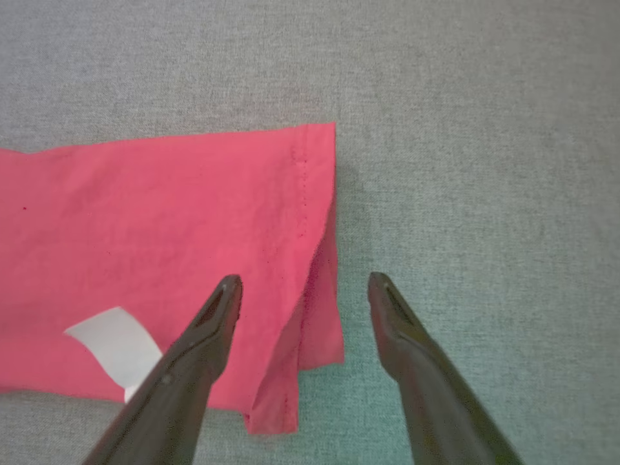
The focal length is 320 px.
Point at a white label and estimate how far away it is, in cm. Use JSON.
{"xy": [114, 341], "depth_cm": 12.2}
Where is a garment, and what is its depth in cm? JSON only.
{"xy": [111, 226], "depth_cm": 14.2}
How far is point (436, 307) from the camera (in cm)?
14.0
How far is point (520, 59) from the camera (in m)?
0.166
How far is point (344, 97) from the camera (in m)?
0.162
